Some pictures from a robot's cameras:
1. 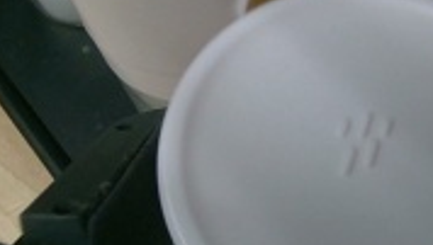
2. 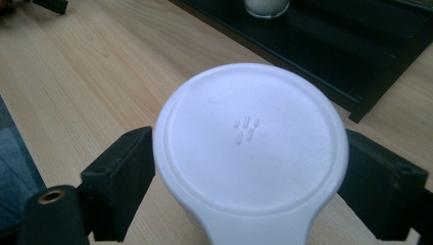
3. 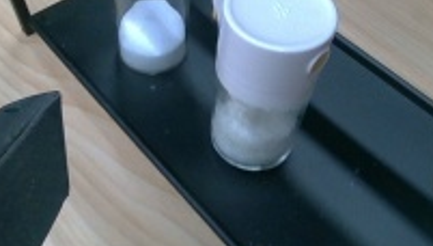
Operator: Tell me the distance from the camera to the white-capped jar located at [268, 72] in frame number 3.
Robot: Somewhere near 23.6 cm.
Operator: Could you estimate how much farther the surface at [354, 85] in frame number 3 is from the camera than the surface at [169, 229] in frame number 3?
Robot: The gap is 6.0 cm.
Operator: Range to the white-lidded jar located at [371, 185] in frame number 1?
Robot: Approximately 6.0 cm.
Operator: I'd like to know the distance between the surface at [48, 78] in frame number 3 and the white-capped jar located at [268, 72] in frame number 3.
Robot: Estimated: 22.2 cm.
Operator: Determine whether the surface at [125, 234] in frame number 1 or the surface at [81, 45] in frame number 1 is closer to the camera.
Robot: The surface at [125, 234] in frame number 1 is closest.
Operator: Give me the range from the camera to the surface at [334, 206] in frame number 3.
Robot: The depth is 32.3 cm.
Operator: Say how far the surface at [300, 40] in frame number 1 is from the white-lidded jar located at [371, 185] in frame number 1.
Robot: Somewhere around 3.3 cm.
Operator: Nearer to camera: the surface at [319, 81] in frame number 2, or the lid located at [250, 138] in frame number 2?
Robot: I'd say the lid located at [250, 138] in frame number 2.
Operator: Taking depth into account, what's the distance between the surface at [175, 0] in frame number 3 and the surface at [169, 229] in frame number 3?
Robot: roughly 15.6 cm
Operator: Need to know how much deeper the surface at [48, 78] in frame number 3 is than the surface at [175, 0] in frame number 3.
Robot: The surface at [48, 78] in frame number 3 sits 6.3 cm further back.
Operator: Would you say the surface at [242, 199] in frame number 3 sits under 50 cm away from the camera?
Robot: Yes.
